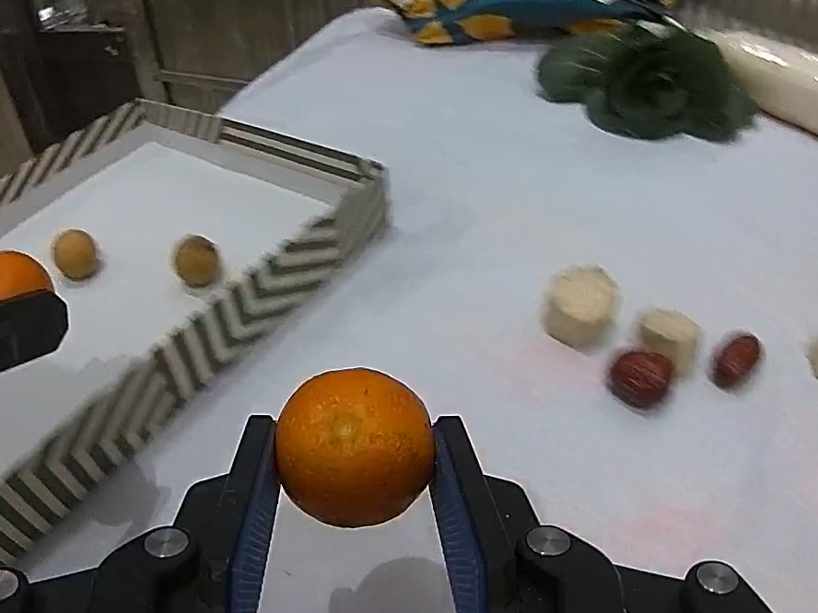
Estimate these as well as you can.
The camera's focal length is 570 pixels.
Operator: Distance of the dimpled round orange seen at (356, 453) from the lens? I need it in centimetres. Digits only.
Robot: 10.3
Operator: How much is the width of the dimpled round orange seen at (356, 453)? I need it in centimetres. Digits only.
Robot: 3.1
